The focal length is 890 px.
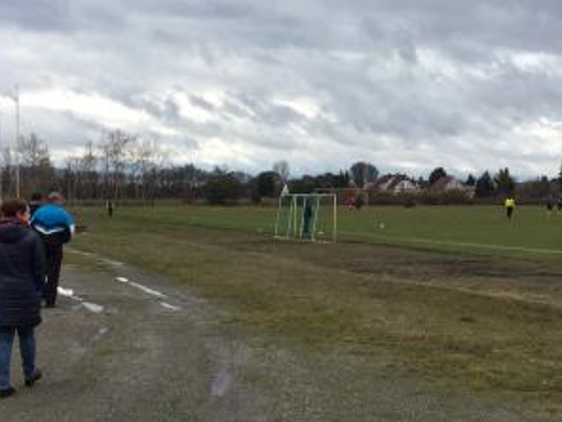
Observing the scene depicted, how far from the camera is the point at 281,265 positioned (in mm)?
23656

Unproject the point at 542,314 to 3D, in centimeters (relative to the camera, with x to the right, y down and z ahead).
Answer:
(400, 159, 1356)

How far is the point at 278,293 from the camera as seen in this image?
16.2m

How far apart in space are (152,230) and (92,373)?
36794 millimetres

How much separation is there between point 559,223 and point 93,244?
2965cm

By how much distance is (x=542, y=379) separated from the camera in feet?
27.9

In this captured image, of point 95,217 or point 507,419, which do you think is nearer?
point 507,419

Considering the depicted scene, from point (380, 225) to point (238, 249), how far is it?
69.8ft

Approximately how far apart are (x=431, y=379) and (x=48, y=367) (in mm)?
3865

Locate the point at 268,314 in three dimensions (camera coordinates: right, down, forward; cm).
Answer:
(-18, 154, 1327)

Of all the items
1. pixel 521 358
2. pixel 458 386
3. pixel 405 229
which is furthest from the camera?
pixel 405 229

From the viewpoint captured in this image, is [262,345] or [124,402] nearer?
[124,402]

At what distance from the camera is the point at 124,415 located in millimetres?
7028

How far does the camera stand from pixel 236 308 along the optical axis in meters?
14.0

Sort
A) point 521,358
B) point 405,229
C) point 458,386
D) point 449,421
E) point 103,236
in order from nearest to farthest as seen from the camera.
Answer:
point 449,421
point 458,386
point 521,358
point 103,236
point 405,229

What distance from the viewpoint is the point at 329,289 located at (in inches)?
673

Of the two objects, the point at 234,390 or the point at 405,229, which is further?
the point at 405,229

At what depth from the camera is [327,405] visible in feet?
24.0

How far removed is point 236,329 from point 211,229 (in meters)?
35.5

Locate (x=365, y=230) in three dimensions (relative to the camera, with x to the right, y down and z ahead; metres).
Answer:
(4.21, 1.00, 44.19)

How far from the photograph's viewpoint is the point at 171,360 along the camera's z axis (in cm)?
952

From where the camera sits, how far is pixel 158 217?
6843 centimetres

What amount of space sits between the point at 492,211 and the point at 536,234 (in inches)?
1612
